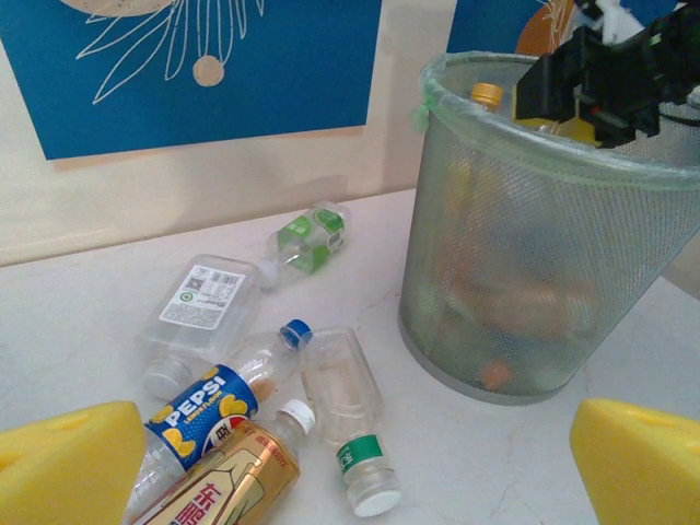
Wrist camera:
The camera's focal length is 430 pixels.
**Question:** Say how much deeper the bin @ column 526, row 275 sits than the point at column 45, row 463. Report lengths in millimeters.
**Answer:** Relative to the point at column 45, row 463, the bin @ column 526, row 275 is further back by 264 millimeters.

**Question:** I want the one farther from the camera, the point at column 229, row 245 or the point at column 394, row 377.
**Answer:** Between the point at column 229, row 245 and the point at column 394, row 377, the one lying at greater depth is the point at column 229, row 245.

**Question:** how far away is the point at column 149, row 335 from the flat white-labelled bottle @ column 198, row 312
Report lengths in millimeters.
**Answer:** The 3D distance between the flat white-labelled bottle @ column 198, row 312 and the point at column 149, row 335 comes to 50 millimeters.

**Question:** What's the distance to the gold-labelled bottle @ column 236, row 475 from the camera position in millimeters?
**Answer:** The camera is separated from the gold-labelled bottle @ column 236, row 475 by 299 millimeters.

